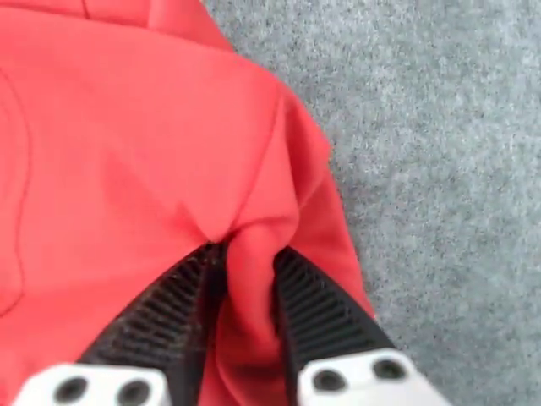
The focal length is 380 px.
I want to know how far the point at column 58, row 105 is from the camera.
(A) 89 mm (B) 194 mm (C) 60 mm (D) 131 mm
D
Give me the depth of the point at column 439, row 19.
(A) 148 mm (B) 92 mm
A
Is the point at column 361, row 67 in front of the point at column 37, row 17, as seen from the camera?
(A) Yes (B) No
B
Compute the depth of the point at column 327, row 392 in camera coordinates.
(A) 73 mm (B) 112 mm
A
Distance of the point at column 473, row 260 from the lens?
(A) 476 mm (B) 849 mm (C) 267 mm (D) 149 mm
D
